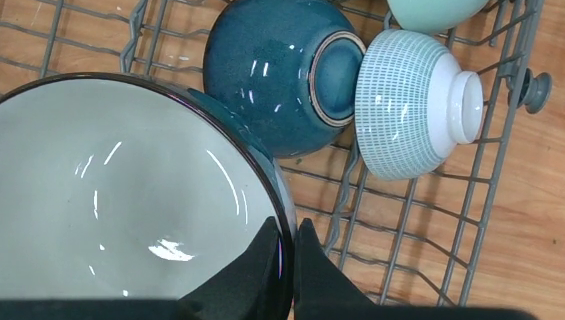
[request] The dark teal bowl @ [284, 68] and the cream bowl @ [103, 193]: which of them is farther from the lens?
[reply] dark teal bowl
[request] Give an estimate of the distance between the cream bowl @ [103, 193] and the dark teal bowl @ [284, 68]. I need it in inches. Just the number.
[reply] 5.2
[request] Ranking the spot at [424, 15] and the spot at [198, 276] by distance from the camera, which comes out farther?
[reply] spot at [424, 15]
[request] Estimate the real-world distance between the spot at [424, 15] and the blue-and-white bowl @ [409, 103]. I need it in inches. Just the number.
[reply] 3.0
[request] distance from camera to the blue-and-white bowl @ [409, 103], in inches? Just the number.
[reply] 10.5
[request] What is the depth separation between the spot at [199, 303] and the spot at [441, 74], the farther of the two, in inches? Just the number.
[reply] 7.7
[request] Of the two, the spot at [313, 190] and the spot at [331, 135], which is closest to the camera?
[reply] spot at [331, 135]
